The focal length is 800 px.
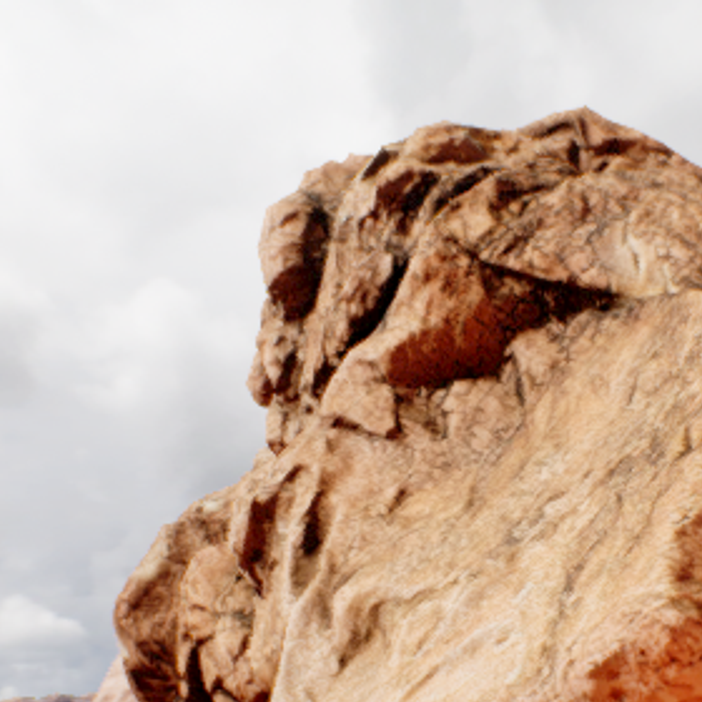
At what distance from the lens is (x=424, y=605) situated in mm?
14886

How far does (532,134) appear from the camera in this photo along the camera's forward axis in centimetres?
3267

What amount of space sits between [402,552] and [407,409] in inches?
189

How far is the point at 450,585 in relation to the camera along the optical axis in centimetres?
1496

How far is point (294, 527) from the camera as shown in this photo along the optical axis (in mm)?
18830

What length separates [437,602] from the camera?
48.2ft

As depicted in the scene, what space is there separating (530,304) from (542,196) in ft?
12.8

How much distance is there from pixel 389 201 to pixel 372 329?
3.94 m

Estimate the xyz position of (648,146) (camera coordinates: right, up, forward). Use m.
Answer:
(11.53, 7.76, 31.35)

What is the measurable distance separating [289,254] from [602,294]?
9.82m

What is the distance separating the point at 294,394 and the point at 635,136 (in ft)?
55.8

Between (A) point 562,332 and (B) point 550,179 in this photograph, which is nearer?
(A) point 562,332

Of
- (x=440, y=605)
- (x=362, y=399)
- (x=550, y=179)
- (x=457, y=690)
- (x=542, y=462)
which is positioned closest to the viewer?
(x=457, y=690)

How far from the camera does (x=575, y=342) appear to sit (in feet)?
68.0

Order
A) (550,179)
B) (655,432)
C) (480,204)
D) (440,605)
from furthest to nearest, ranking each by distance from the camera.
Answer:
(550,179) → (480,204) → (655,432) → (440,605)

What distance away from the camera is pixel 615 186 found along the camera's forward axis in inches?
938

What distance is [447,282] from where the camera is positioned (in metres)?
21.5

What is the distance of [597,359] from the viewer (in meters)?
19.3

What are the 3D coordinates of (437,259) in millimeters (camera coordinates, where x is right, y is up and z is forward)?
(2386, 2333, 21885)

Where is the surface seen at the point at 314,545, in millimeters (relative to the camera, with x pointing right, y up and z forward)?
(-813, -4510, 18393)

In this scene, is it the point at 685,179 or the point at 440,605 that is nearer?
the point at 440,605

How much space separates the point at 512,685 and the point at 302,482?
27.7 feet

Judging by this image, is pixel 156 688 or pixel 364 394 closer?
pixel 364 394
